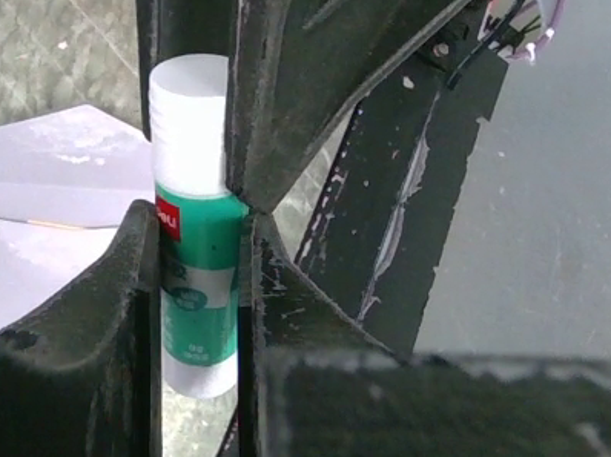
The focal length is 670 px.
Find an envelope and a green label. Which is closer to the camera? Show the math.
Envelope: pixel (13, 192), depth ≈ 42.9 cm
Green label: pixel (198, 220), depth ≈ 12.3 cm
Comparison: 12.3 < 42.9
Closer to the camera: green label
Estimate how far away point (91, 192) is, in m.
0.447
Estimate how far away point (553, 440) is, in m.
0.031
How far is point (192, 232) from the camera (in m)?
0.123
